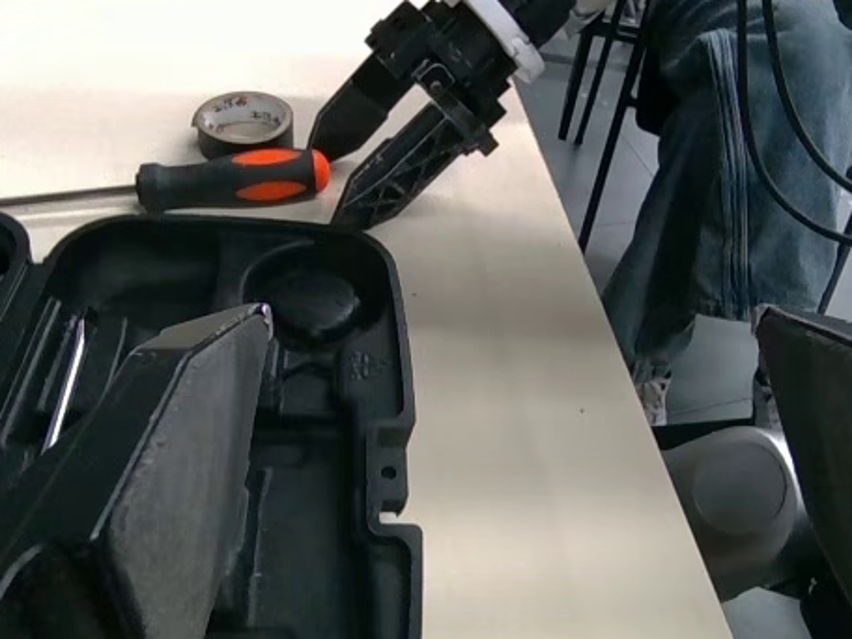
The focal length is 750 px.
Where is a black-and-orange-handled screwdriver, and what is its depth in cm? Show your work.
Position in the image: (266, 174)
Endpoints: (136, 192), (329, 168)
Apparent span = √((329 − 136)² + (192 − 168)²) = 194 px
True span ≈ 9.0 cm
Depth = focal length × true span / apparent span = 750 × 9.0 / 194 = 34.8 cm
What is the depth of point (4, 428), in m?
0.233
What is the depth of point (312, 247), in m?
0.316
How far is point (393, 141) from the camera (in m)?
0.346
